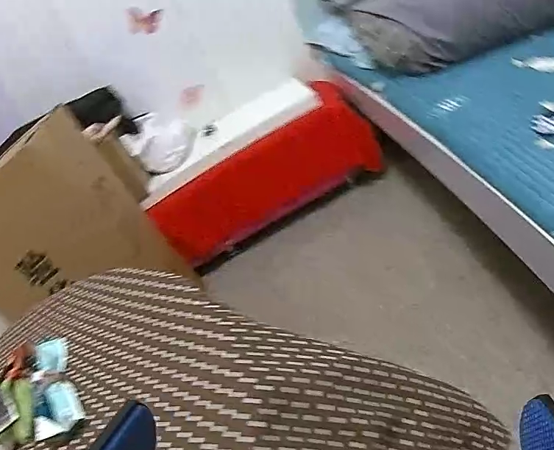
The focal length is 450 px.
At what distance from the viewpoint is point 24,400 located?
345 mm

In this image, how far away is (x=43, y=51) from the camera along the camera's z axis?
1471 mm

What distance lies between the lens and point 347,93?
1570 millimetres

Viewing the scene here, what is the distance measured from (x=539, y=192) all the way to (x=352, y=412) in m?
0.543

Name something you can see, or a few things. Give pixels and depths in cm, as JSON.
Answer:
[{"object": "brown dotted-cloth table", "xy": [263, 446], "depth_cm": 22.7}]

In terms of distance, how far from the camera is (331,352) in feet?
1.026

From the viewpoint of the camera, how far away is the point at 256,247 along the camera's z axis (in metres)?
1.671

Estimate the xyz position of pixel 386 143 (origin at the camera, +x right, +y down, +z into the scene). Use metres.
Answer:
(0.418, -0.321, 1.708)

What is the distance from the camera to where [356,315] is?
3.946 feet

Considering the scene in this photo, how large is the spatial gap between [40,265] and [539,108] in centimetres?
126.7

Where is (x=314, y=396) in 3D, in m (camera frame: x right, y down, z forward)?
(0.022, 0.108, 0.272)

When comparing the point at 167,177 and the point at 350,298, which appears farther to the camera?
the point at 167,177

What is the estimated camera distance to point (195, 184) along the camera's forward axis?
1489mm

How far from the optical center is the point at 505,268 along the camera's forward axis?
1.059m

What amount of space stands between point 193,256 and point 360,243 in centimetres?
59.9

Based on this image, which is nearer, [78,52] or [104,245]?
[104,245]

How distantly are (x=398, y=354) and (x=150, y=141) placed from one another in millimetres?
1073
